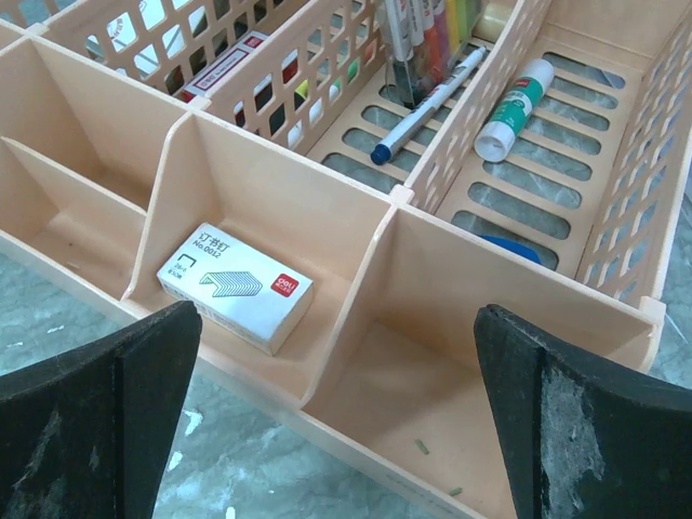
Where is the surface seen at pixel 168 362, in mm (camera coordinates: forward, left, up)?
(128, 48, -28)

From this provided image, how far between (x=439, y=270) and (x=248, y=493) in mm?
114

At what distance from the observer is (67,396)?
84 mm

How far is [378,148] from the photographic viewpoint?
0.265 m

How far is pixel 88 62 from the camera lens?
0.174 metres

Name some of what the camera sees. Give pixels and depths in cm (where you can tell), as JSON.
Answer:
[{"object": "glue stick", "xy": [515, 108], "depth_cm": 26.4}, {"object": "organizer", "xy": [336, 314]}, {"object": "white staple box", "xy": [233, 287], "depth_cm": 18.1}]

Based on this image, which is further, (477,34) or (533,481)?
(477,34)

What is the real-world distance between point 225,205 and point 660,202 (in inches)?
6.55

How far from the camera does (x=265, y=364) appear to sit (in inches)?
7.20

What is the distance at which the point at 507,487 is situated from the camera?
0.183 m

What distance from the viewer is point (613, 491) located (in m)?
0.071

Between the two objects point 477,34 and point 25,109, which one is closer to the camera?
point 25,109

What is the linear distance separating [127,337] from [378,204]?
0.265 ft

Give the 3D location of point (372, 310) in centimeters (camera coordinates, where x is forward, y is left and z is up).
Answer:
(19.3, -1.1, -2.1)

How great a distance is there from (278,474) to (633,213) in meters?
0.180

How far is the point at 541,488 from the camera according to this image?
0.098 m

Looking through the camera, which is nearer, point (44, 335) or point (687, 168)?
point (687, 168)

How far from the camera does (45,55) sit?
0.184 metres
